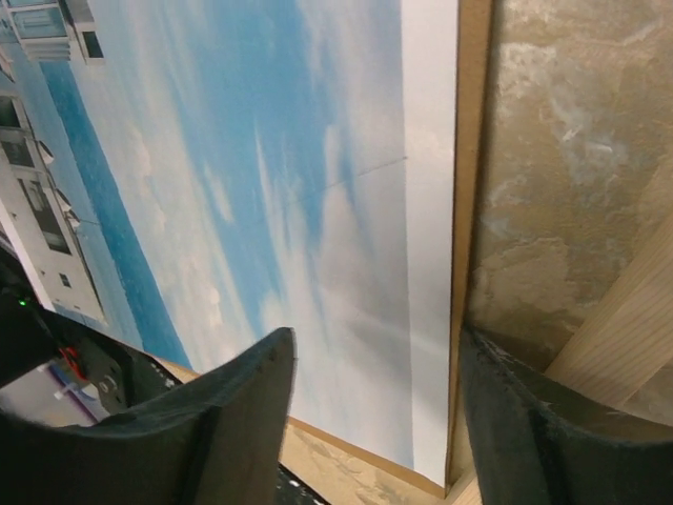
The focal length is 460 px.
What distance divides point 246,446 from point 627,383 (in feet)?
0.34

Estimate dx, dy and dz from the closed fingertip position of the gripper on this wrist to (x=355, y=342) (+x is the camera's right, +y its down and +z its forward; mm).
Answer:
(-4, 7, 30)

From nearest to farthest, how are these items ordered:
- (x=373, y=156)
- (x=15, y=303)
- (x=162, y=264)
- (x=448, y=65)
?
(x=448, y=65) < (x=373, y=156) < (x=162, y=264) < (x=15, y=303)

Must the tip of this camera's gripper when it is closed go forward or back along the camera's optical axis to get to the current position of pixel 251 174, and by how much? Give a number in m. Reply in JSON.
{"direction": "forward", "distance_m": 0.021}

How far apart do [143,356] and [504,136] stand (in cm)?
29.6

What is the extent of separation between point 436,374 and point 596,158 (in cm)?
9.3

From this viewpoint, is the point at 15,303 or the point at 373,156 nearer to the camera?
the point at 373,156

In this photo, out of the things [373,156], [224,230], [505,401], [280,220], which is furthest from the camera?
[224,230]

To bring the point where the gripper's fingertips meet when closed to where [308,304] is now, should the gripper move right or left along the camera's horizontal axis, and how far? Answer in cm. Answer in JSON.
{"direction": "left", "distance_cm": 2.3}

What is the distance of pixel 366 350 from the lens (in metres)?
0.18

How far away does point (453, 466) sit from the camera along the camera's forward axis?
0.595 feet

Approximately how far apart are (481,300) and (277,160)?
8.1 cm

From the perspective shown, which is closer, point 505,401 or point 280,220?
point 505,401

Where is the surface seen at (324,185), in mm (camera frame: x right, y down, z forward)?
(-4, -22, 150)

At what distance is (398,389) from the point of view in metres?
0.18

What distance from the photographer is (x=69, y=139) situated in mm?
231

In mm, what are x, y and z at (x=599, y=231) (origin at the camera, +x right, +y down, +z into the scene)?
(65, -5, 107)

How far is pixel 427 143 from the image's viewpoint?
0.12 m

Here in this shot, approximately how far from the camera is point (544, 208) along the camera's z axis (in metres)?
0.11

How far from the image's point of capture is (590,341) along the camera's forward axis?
12.1cm

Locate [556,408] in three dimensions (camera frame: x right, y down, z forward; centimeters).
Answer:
(3.8, 2.7, 7.6)

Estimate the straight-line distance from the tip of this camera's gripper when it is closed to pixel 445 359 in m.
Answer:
0.03

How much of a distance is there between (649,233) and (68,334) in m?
0.40

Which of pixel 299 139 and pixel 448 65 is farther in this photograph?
pixel 299 139

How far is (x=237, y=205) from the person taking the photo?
0.18 meters

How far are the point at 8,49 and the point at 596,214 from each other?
0.26m

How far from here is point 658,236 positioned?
99 millimetres
